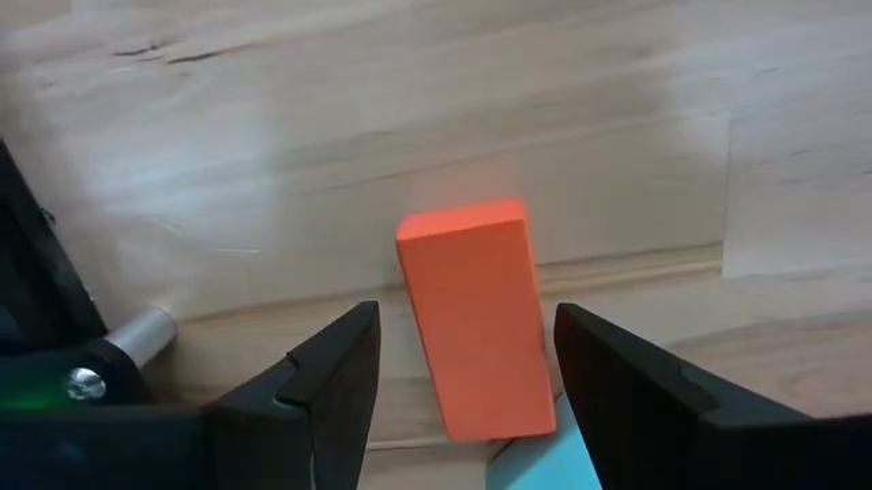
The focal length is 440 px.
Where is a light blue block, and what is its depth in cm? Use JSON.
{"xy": [547, 463], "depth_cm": 12.2}
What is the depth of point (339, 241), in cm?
11.4
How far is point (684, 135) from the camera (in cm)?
9.7
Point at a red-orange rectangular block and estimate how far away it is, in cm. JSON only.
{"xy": [465, 244], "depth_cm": 9.4}
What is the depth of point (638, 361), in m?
0.074
